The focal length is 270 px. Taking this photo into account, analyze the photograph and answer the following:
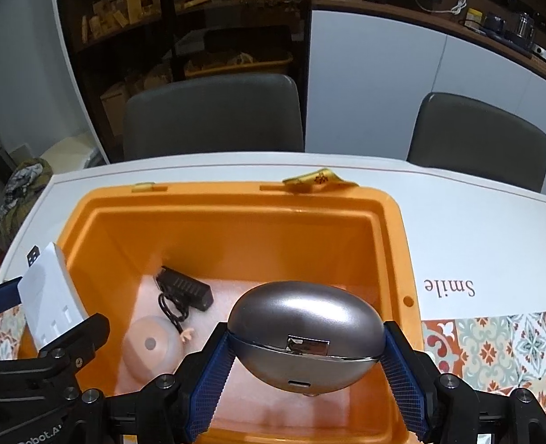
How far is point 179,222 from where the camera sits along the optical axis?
9.31 inches

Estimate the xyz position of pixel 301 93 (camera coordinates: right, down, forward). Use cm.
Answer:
(7.8, -40.8, 80.1)

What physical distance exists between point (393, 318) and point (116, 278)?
0.28m

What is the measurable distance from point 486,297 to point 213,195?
0.36 metres

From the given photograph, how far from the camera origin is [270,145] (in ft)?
1.73

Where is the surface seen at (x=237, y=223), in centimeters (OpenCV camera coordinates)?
(-3.0, 0.1, 23.1)

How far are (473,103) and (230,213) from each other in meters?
0.50

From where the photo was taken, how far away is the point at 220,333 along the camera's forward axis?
10.2 centimetres

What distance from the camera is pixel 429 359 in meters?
0.07

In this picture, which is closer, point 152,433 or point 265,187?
point 152,433

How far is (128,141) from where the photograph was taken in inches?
20.42

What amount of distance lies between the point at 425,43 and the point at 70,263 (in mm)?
905

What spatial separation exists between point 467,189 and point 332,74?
499 mm

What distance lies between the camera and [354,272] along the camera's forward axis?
9.95 inches

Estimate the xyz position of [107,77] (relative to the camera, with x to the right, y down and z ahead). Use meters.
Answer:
(-0.712, -0.627, 0.888)

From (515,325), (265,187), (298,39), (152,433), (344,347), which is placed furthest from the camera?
(298,39)

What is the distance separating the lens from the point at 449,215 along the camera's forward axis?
374 mm

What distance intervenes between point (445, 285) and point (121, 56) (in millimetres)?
1372

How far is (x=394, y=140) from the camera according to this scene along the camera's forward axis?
848 millimetres

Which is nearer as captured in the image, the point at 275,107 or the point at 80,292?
the point at 80,292

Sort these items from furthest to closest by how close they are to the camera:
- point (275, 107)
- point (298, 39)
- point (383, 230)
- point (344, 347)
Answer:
point (298, 39)
point (275, 107)
point (383, 230)
point (344, 347)

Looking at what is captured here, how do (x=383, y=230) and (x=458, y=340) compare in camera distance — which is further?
(x=458, y=340)

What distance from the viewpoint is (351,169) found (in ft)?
1.47
